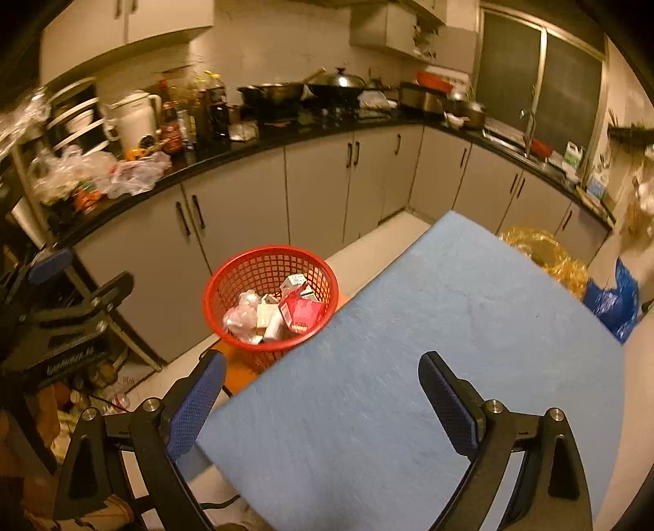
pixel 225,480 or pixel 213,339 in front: Pixel 225,480
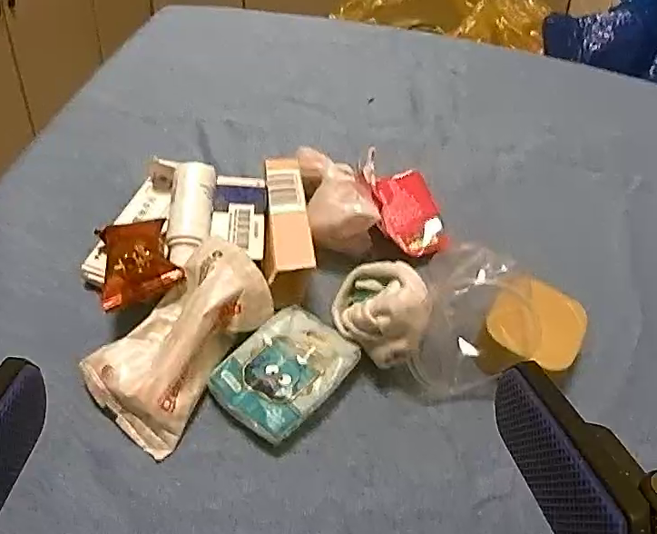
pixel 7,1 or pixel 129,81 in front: Pixel 129,81
